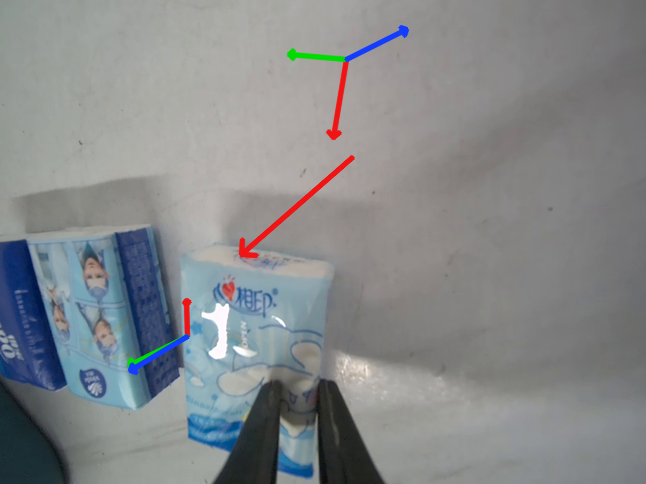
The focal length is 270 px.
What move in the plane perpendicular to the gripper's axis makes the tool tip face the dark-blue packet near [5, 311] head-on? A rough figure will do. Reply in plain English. 14 cm to the left and 0 cm up to line up with the dark-blue packet near [5, 311].
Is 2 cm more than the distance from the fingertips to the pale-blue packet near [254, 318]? no
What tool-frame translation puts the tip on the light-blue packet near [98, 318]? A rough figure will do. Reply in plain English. Head 8 cm to the left, 1 cm up and 2 cm forward.
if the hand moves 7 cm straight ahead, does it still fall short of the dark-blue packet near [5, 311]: no
